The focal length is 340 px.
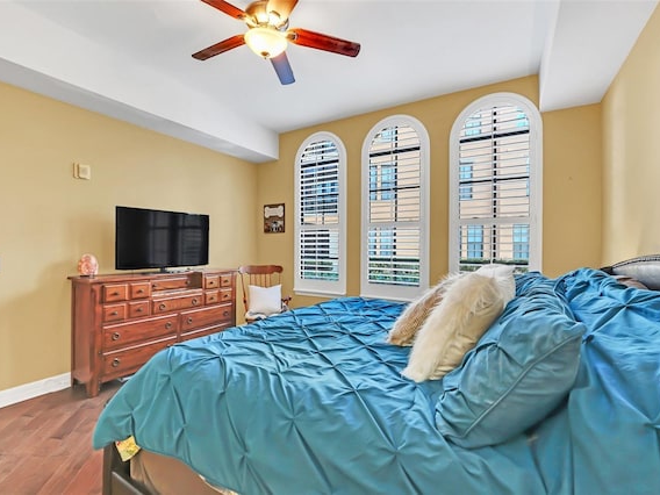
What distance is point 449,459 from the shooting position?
0.83 m

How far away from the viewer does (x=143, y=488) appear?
4.56 feet

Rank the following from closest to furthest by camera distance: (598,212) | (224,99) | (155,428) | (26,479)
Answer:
1. (155,428)
2. (26,479)
3. (598,212)
4. (224,99)

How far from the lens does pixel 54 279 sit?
2.92 m

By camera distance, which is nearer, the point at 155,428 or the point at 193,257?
the point at 155,428

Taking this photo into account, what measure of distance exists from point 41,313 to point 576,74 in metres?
4.73

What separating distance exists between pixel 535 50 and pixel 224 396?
11.2 ft

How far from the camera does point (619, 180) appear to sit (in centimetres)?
258

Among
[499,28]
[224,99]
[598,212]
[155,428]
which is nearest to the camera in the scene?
[155,428]

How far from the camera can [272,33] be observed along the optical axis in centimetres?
204

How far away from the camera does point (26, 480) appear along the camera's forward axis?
5.79 ft

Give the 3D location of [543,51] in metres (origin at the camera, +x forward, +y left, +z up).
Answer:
(2.82, -1.74, 1.60)

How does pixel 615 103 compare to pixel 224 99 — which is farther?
pixel 224 99

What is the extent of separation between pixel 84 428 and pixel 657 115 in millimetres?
4038

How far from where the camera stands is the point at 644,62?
2057mm

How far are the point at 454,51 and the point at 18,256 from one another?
3.98 meters

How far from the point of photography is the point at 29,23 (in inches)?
93.2

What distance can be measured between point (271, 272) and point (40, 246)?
238 centimetres

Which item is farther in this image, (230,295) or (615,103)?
(230,295)

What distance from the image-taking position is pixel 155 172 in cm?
372

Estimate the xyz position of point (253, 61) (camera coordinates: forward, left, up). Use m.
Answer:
(3.01, 0.68, 1.67)

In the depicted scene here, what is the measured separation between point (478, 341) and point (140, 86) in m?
3.47

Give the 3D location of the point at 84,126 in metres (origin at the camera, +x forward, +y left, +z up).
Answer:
(3.11, 2.30, 1.14)
